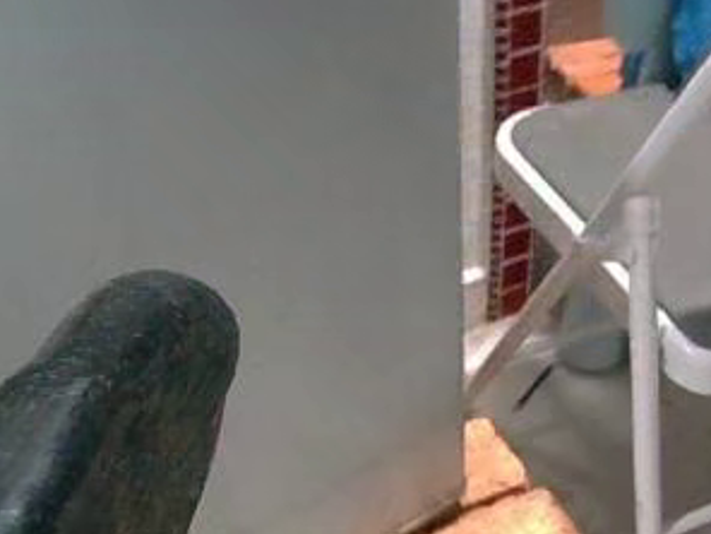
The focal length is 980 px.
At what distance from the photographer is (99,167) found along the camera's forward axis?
503 mm

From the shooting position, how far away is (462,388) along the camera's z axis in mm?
765

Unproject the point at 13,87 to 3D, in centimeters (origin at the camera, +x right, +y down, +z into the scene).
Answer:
(-15.3, -8.1, 46.2)

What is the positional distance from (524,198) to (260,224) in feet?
1.298

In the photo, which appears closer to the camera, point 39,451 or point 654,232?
point 39,451

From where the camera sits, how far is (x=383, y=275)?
2.141 feet

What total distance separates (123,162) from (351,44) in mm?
142

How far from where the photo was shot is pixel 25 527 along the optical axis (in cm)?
6.3

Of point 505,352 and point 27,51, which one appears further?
point 505,352

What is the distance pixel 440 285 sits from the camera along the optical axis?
0.693 m

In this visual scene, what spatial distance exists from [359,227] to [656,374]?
0.283 meters

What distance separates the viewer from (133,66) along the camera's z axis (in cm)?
48.7

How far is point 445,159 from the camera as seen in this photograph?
637 millimetres

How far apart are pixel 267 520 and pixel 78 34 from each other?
383 mm

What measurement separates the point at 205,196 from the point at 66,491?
0.484m

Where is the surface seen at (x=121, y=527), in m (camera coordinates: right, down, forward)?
(-0.017, 0.020, 0.075)

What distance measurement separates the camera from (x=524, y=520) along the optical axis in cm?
83.2

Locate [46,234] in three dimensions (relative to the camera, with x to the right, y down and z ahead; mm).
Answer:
(-152, -16, 504)

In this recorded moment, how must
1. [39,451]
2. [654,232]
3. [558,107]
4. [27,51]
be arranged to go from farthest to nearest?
[558,107]
[654,232]
[27,51]
[39,451]

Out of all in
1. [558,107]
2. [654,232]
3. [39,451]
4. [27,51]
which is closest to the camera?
[39,451]

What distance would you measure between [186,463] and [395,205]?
0.543m

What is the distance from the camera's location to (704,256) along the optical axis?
0.778 meters
